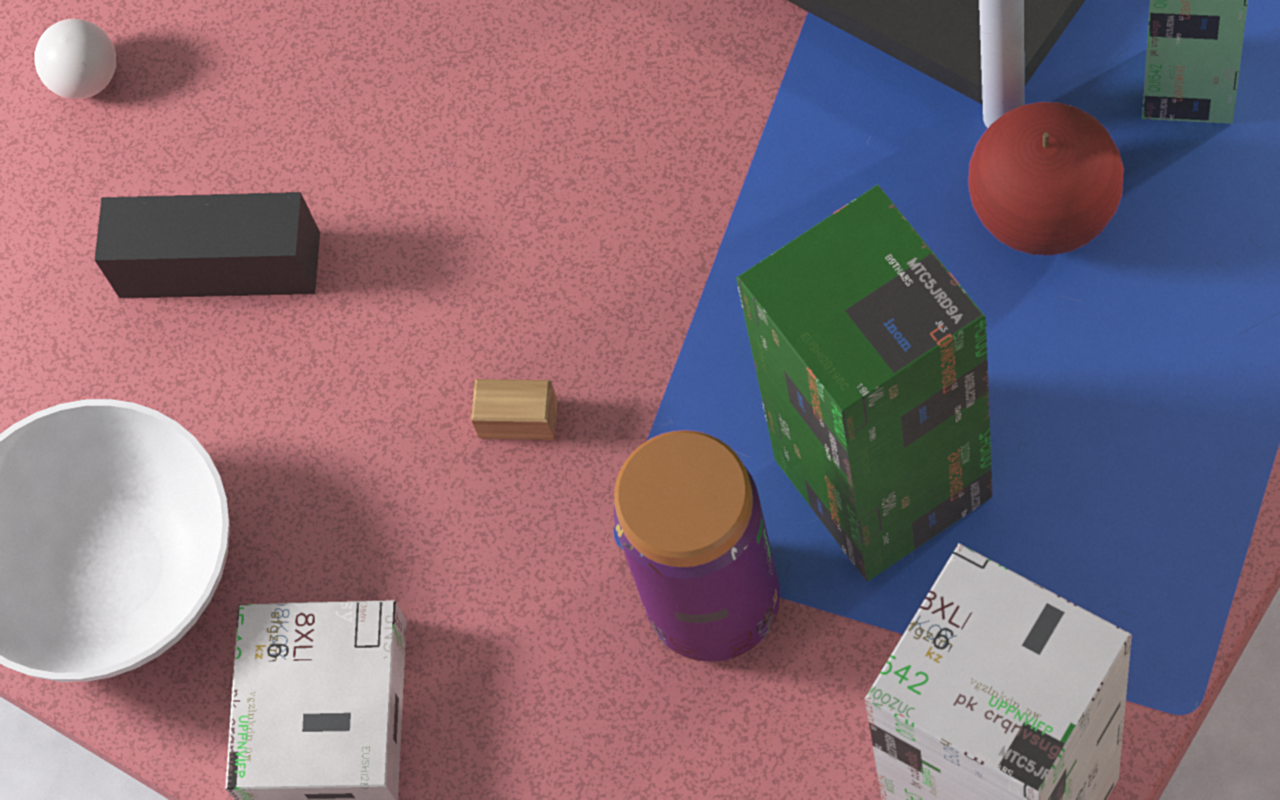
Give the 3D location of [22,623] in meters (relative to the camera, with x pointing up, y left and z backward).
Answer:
(-0.103, 0.286, -1.404)

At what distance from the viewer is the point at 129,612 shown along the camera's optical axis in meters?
1.408

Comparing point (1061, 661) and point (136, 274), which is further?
point (136, 274)

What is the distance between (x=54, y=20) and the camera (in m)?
1.545

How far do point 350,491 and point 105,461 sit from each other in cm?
11.7

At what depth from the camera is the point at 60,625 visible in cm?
140.9

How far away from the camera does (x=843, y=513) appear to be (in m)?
1.323

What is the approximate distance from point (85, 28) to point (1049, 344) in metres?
0.498

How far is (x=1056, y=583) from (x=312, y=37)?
0.468 metres

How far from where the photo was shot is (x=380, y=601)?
1.370 m

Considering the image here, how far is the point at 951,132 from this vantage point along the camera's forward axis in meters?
1.459

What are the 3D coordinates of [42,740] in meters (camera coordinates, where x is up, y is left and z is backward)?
(-0.241, 0.423, -2.149)

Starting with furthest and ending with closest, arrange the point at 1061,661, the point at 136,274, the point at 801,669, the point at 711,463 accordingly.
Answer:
the point at 136,274, the point at 801,669, the point at 711,463, the point at 1061,661

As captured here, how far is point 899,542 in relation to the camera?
4.451ft

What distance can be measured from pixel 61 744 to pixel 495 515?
83.3 centimetres

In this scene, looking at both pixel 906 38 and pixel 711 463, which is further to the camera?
pixel 906 38

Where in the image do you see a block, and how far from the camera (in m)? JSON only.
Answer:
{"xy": [514, 409], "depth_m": 1.403}

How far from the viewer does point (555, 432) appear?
1423mm
